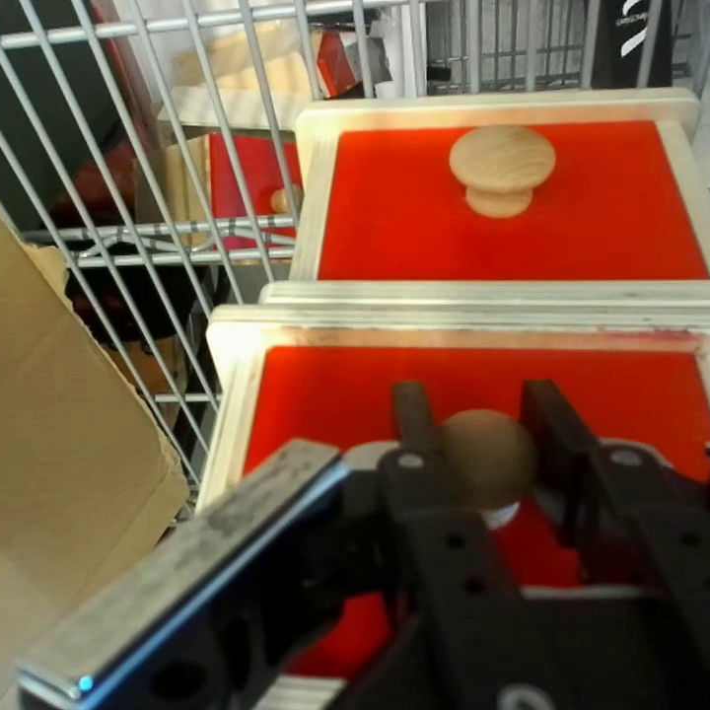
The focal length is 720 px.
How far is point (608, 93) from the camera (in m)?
0.257
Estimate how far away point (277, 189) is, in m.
0.550
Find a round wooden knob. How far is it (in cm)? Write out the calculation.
Location: (501, 154)
Endpoints: (487, 128), (526, 208)
Apparent size = sqrt((526 - 487)^2 + (208 - 128)^2) = 89 px
Actual size ≈ 3.0 cm
Distance from the camera = focal length * actual size / apparent size = 720 * 3.0 / 89 = 24.3 cm
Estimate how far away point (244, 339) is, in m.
0.210
